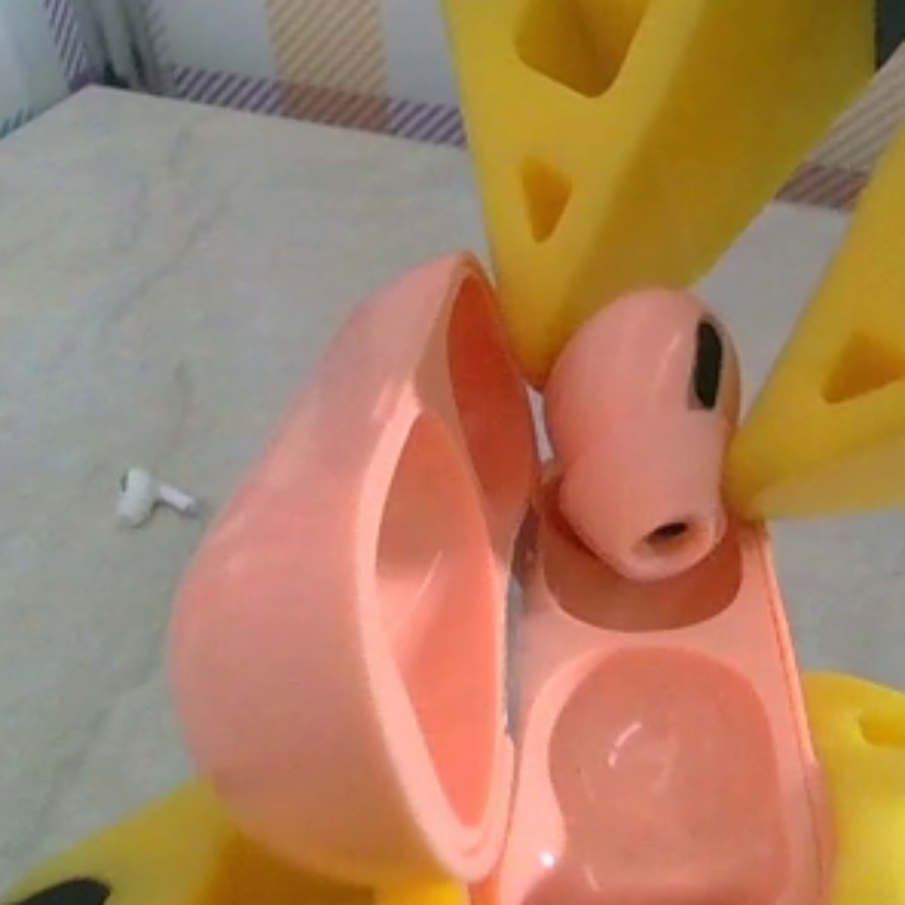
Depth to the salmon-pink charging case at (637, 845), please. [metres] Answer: 0.071
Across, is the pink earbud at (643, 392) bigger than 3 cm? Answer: no
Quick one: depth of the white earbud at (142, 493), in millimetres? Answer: 477
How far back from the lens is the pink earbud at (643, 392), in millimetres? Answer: 89
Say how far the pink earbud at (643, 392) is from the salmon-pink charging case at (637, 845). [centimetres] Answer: 3.1
